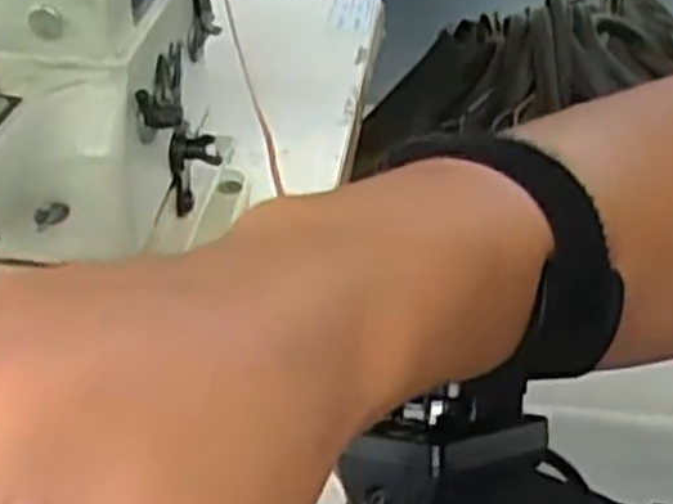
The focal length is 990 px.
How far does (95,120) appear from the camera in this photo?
433mm

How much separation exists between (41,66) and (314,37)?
352mm

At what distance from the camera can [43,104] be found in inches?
16.73

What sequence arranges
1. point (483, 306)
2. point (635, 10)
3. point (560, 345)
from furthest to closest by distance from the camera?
point (635, 10), point (560, 345), point (483, 306)

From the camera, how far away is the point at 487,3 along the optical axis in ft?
9.132

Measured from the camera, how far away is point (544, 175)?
10.13 inches

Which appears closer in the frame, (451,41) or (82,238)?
(82,238)

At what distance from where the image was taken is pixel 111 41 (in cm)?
43.9

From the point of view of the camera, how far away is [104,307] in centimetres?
16.7

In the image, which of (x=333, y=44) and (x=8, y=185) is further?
(x=333, y=44)

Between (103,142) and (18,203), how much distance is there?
1.93 inches

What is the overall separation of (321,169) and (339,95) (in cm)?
7.2

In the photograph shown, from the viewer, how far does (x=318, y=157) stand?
691 mm

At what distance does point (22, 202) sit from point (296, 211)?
25.9 cm

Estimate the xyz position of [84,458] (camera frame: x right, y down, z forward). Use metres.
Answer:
(-0.037, 0.030, 0.148)

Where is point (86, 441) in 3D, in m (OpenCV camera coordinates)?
(-0.037, 0.028, 0.148)

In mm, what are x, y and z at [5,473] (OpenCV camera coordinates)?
(-46, 31, 140)

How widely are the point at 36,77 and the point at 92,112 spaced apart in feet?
0.117

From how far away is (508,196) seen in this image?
0.241 meters

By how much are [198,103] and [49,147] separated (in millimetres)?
168

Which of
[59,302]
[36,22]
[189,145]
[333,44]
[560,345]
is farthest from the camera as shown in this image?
[333,44]

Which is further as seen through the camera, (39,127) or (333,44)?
(333,44)

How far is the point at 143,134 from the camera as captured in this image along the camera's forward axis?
46.9 centimetres
